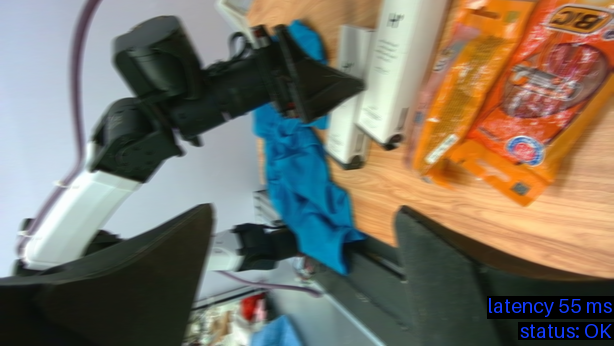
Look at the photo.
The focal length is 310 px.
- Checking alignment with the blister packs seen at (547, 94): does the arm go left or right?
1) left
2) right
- 2
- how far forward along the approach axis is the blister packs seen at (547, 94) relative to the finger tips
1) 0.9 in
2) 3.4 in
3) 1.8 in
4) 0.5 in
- 2
